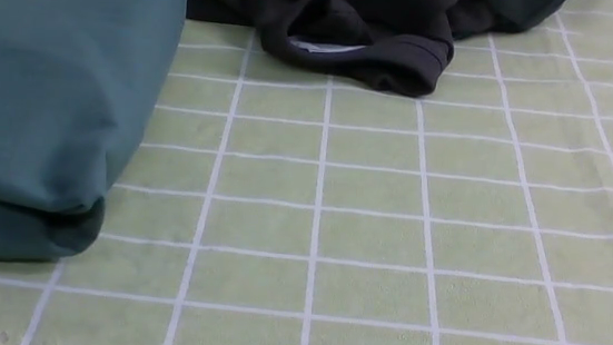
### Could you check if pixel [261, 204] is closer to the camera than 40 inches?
yes

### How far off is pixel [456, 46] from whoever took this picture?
25 inches

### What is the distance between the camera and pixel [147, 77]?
19 inches

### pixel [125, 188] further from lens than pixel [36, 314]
yes

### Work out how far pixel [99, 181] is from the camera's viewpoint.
15 inches

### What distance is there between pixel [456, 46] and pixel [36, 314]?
13 inches

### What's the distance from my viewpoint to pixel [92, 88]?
17 inches

